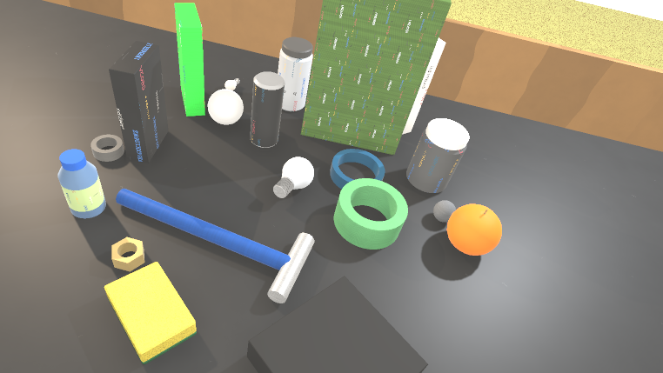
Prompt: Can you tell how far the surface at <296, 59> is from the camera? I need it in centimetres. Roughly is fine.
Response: About 81 cm.

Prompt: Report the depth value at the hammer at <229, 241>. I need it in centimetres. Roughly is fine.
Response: It's 61 cm away.

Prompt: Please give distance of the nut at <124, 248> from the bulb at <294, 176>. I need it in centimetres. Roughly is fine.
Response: Approximately 27 cm.

